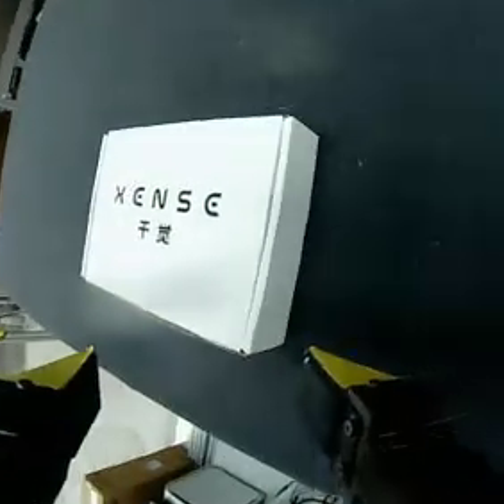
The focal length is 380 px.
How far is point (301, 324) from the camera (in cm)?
22.8
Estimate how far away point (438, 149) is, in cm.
17.9
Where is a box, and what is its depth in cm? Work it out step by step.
Location: (201, 251)
Endpoints: (179, 325), (213, 121)
Size in pixels = √((213 - 179)² + (325 - 121)²) = 207 px
Actual size ≈ 13.5 cm
Depth = focal length × actual size / size in pixels = 380 × 13.5 / 207 = 24.8 cm
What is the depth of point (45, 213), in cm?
51.2
